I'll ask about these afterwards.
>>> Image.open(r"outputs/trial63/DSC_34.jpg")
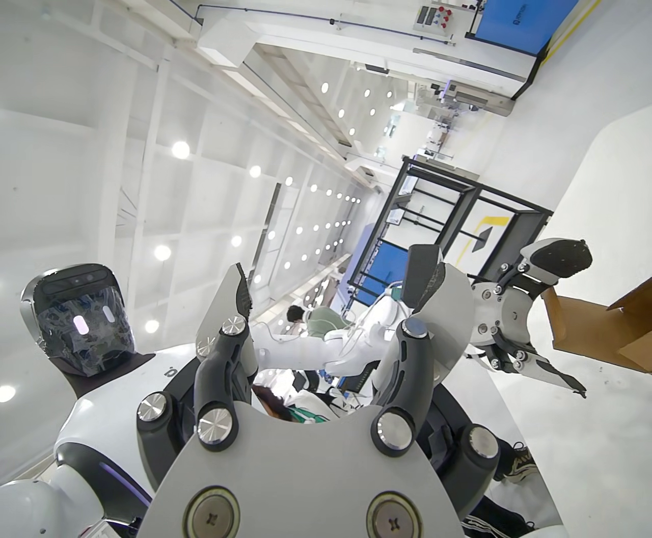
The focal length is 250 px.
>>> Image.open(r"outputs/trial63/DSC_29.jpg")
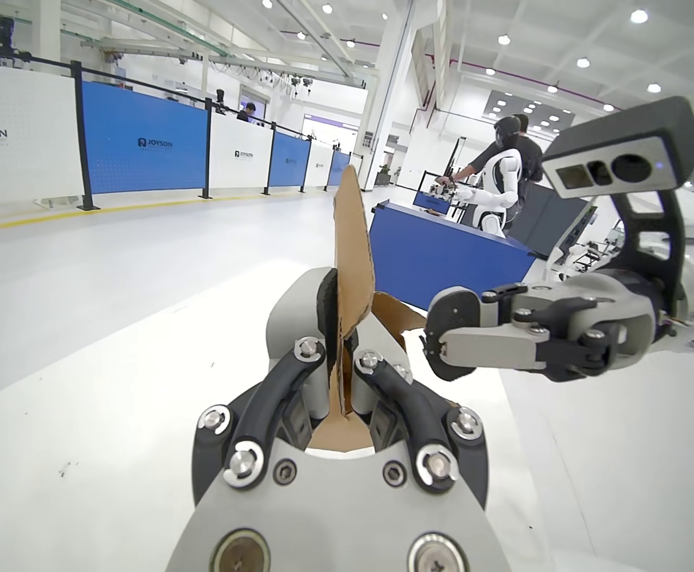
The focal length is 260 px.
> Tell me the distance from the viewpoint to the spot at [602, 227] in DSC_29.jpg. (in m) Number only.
6.32
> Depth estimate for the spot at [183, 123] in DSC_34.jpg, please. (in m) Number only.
3.04
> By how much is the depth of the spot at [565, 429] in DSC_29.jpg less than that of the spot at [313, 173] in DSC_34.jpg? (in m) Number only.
4.48
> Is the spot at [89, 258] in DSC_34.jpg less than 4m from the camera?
Yes.
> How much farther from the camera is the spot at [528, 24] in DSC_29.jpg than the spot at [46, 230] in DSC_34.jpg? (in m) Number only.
3.38
